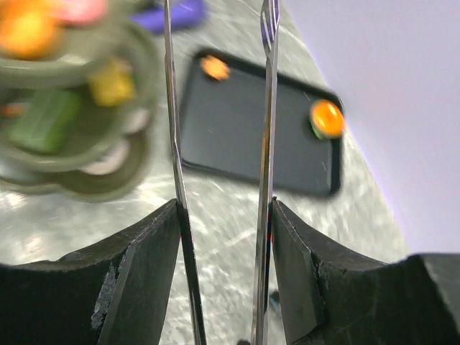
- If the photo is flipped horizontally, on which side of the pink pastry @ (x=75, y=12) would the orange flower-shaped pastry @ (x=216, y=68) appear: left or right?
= left
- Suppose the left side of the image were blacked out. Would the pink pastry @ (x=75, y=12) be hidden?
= yes
